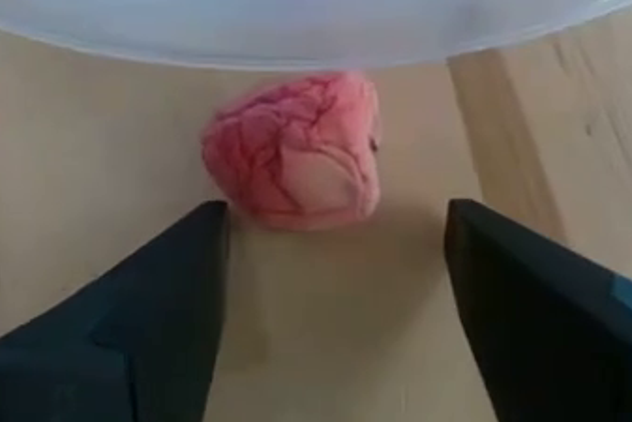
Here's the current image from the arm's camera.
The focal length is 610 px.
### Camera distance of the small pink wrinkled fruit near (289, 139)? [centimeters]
10.2 cm

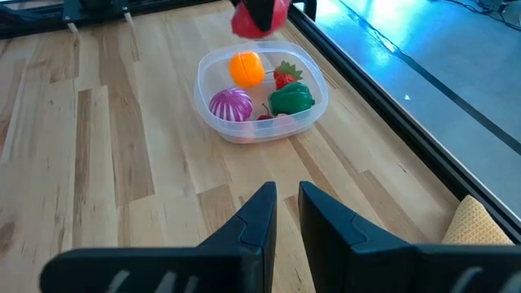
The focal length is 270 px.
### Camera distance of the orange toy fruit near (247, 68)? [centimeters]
37.3 cm

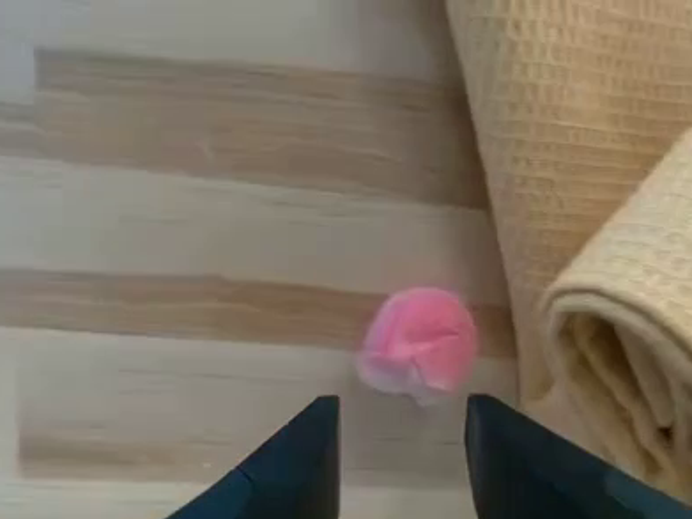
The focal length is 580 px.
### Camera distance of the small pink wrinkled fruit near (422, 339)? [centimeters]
14.8 cm

